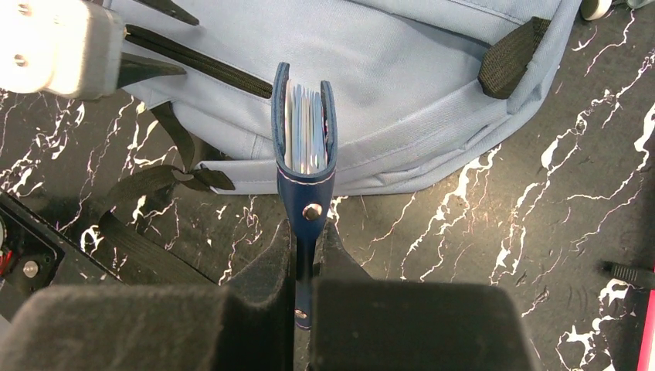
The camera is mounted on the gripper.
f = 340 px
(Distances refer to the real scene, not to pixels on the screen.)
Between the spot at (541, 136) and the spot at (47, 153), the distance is 55.3 centimetres.
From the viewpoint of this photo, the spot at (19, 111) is 42.5 centimetres away.
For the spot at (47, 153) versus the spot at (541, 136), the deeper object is the spot at (47, 153).
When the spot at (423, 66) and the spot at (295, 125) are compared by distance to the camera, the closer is the spot at (295, 125).
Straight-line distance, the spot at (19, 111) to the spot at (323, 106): 51.1 centimetres.
